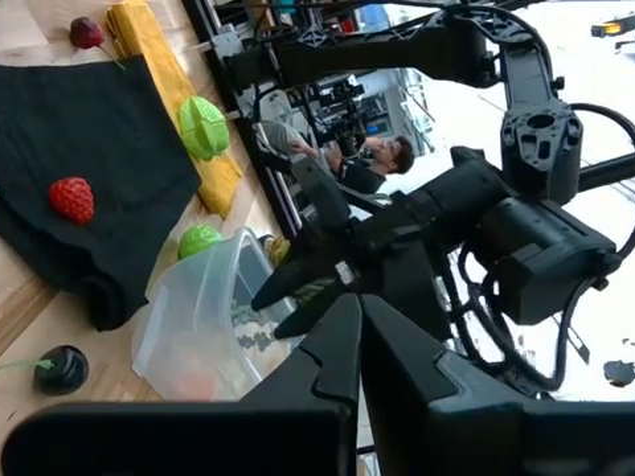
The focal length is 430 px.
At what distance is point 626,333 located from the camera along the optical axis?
2.723 metres

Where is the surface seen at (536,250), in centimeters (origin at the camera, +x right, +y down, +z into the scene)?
(15.5, 0.9, 29.9)

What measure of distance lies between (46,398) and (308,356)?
0.219 meters

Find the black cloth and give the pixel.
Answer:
(46, 172)

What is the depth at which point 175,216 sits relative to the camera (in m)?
0.385

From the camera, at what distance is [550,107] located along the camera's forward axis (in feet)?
1.139

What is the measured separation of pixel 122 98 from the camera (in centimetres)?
37.2

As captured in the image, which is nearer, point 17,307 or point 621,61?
point 17,307

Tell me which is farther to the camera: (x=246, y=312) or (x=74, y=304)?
(x=246, y=312)

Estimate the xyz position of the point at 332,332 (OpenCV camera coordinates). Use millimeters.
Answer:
(3, 18, 81)

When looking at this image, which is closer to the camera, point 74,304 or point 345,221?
point 74,304

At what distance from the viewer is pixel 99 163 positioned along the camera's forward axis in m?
0.314

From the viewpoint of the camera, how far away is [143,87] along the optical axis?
406 millimetres

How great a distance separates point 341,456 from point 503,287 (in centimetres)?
29.7

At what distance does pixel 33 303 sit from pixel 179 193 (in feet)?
0.625

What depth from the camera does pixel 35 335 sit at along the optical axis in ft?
0.754

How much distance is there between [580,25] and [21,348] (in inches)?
131.42

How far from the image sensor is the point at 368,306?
0.097 m
